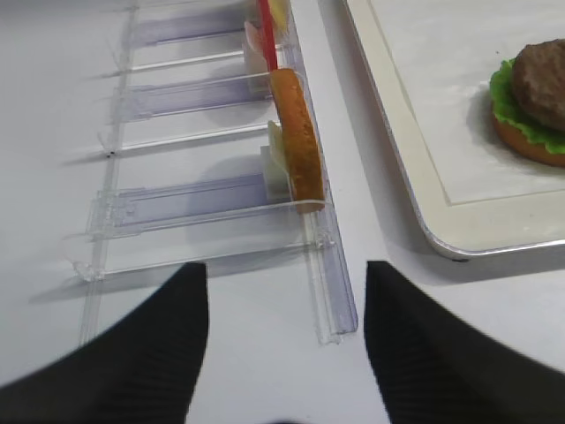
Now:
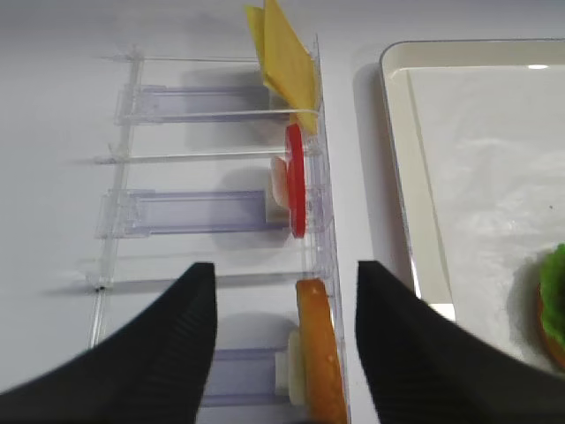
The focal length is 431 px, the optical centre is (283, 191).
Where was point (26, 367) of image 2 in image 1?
[48, 218]
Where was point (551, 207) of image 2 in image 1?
[497, 51]
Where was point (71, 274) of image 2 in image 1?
[86, 151]
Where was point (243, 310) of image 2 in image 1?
[235, 156]
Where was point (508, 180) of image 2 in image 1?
[457, 40]
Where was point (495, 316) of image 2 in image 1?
[457, 129]
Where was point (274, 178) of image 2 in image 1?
[248, 36]
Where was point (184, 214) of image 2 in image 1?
[180, 100]
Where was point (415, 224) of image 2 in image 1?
[379, 79]
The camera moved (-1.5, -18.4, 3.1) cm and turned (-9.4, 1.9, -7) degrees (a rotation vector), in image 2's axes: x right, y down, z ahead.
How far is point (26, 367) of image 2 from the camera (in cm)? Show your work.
Same point in image 1: (48, 218)
Lens distortion: small
Corrected for the turn = (48, 218) rotated by (9.4, -1.9, 7) degrees = (30, 116)
Parallax in y = 116 − 367 = -251 px
Pixels from centre = 116 − 191 = -75 px
Depth = (focal length × move down − pixels from centre × move ahead) ÷ parallax = (431 × (-18.4) − (-75) × 3.1) ÷ (-251) = (-7930.4 − (-232.5)) ÷ (-251) = -7697.9 ÷ (-251) = 30.7 cm
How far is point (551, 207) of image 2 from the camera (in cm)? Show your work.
Same point in image 1: (497, 51)
Lens distortion: small
Corrected for the turn = (497, 51) rotated by (9.4, -1.9, 7) degrees = (513, 0)
Parallax in y = 0 − 207 = -207 px
Pixels from centre = 0 − 191 = -191 px
Depth = (focal length × move down − pixels from centre × move ahead) ÷ parallax = (431 × (-18.4) − (-191) × 3.1) ÷ (-207) = (-7930.4 − (-592.1)) ÷ (-207) = -7338.3 ÷ (-207) = 35.5 cm
